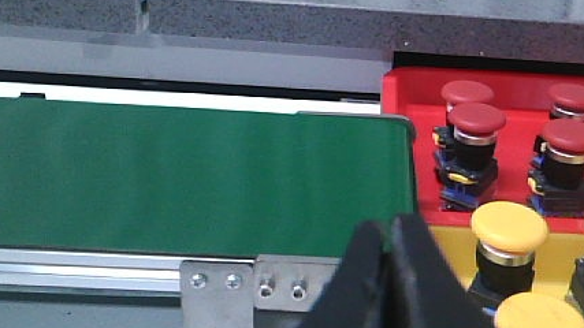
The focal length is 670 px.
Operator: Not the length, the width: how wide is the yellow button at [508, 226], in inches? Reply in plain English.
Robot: For the yellow button at [508, 226], the width is 1.4 inches.
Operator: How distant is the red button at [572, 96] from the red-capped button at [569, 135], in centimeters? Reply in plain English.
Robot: Measured point to point, the red-capped button at [569, 135] and the red button at [572, 96] are 6.4 centimeters apart.
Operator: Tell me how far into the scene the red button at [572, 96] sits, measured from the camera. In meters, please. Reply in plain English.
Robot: The red button at [572, 96] sits 0.479 meters from the camera.
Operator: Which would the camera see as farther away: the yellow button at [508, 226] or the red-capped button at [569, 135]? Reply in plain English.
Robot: Of the yellow button at [508, 226] and the red-capped button at [569, 135], the one farther from the camera is the red-capped button.
